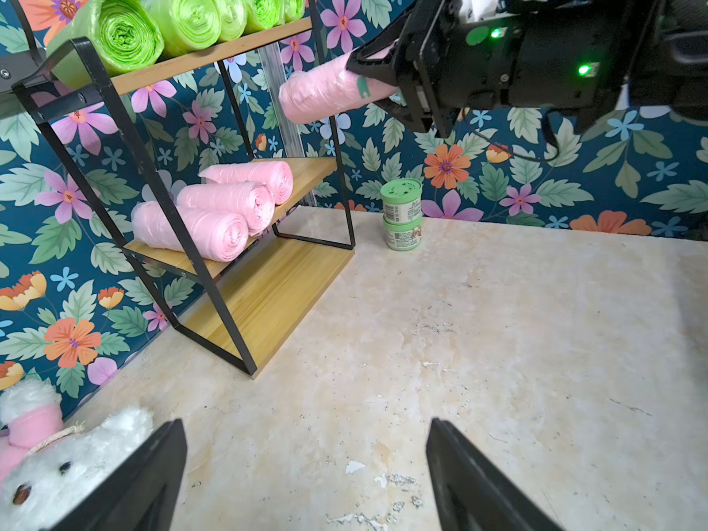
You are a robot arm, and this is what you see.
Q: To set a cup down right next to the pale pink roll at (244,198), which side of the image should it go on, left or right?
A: left
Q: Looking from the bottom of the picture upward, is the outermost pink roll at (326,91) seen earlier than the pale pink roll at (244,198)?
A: no
